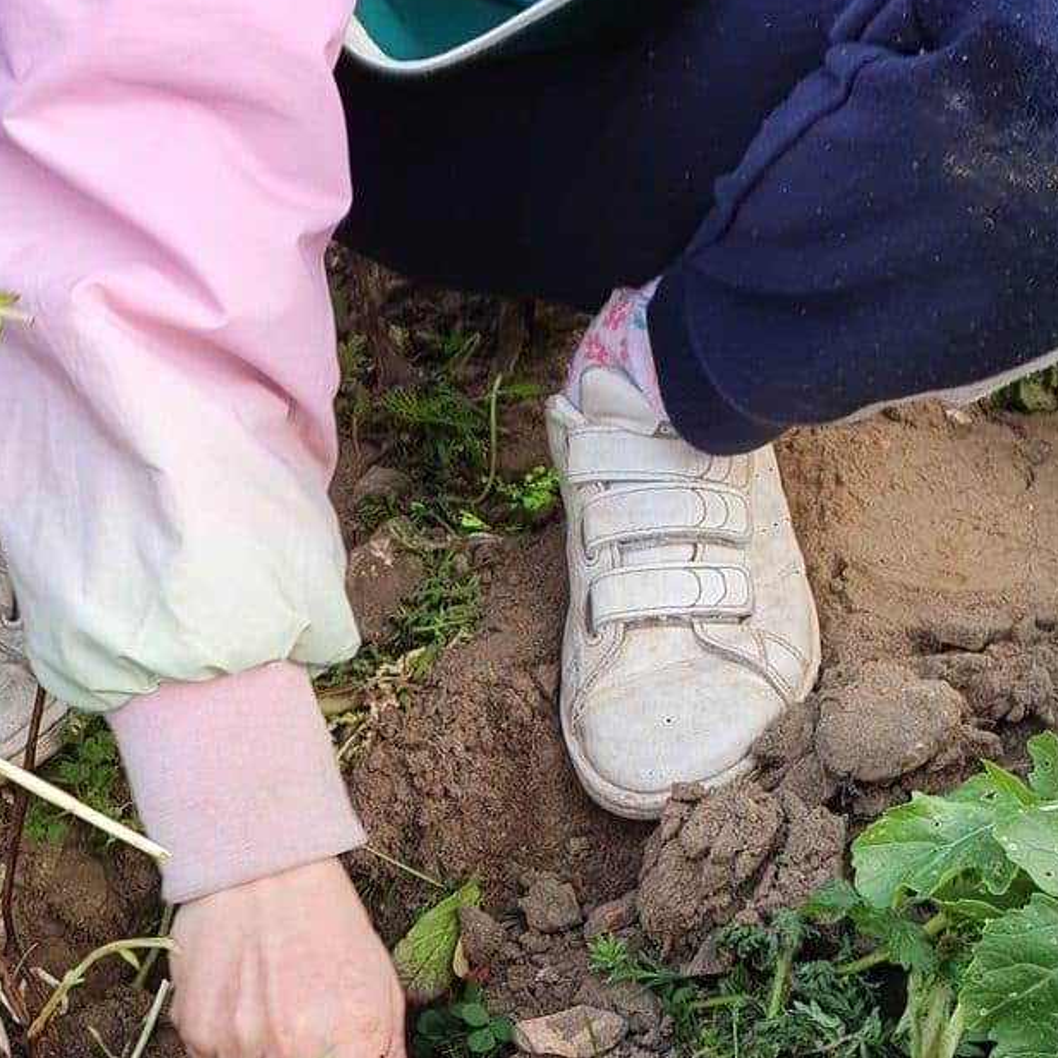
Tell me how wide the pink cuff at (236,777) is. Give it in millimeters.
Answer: About 78 mm.
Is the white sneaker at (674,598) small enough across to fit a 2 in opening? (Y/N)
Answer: N.
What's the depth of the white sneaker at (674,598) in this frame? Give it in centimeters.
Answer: About 92.3 cm.
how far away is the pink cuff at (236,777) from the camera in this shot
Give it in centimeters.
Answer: About 83.4 cm.
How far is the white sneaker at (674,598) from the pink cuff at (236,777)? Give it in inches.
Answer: About 7.2 in.
